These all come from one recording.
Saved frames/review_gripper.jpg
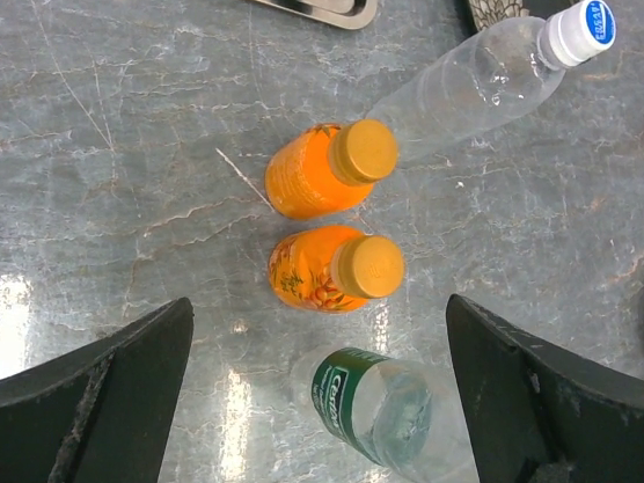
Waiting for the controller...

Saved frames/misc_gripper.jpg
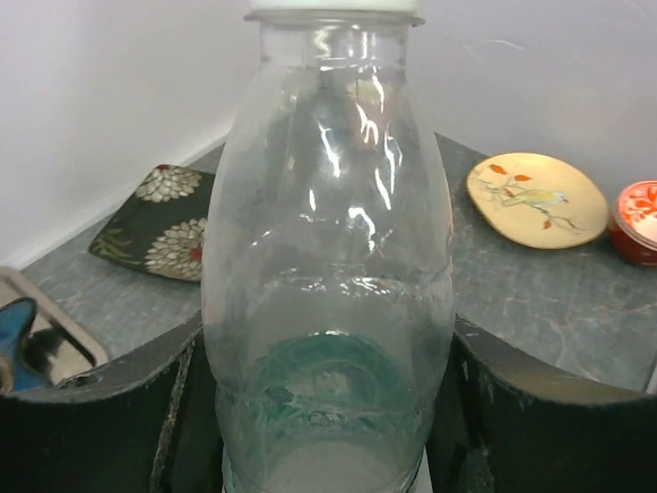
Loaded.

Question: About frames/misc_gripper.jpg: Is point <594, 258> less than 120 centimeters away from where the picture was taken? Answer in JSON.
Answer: {"answer": true}

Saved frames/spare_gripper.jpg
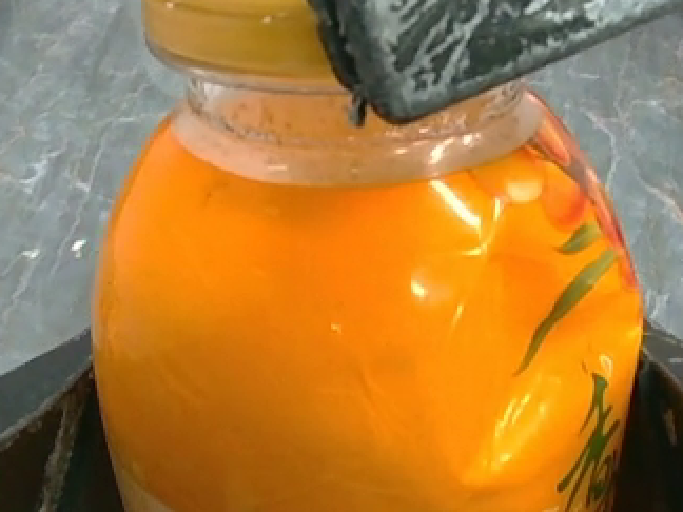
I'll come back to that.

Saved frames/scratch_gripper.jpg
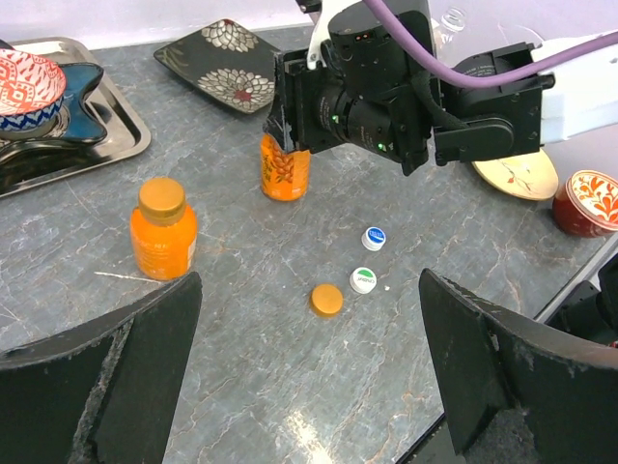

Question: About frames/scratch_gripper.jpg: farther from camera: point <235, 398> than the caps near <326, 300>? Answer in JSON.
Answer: {"answer": false}

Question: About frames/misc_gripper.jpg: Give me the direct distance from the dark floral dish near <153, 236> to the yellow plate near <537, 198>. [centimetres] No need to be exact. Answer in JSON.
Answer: {"answer_cm": 57}

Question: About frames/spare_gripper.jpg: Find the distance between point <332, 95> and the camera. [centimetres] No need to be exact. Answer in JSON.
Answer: {"answer_cm": 7}

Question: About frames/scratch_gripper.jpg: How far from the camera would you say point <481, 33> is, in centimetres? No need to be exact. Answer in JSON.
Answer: {"answer_cm": 77}

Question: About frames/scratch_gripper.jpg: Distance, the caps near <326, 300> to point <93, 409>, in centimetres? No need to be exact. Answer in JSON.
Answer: {"answer_cm": 38}

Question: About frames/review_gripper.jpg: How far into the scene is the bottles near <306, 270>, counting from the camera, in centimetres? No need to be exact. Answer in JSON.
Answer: {"answer_cm": 31}

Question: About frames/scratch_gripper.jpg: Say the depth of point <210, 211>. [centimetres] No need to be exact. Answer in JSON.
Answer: {"answer_cm": 48}

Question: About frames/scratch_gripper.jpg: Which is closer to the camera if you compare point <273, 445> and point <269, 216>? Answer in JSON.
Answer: {"answer": "point <273, 445>"}

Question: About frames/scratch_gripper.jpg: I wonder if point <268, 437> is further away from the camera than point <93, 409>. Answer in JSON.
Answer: {"answer": true}

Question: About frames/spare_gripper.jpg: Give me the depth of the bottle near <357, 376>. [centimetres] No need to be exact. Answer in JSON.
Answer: {"answer_cm": 7}

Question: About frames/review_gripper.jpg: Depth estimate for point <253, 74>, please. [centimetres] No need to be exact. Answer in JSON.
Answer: {"answer_cm": 38}

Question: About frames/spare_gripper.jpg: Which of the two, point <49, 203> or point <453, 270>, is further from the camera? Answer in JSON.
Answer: {"answer": "point <49, 203>"}

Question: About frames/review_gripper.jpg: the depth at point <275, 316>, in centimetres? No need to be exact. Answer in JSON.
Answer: {"answer_cm": 37}

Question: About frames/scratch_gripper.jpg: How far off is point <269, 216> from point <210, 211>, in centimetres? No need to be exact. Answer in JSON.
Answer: {"answer_cm": 8}

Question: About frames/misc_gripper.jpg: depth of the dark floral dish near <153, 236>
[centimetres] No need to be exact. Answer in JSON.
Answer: {"answer_cm": 63}

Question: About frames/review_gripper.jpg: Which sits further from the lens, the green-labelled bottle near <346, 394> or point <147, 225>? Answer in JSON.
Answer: {"answer": "point <147, 225>"}

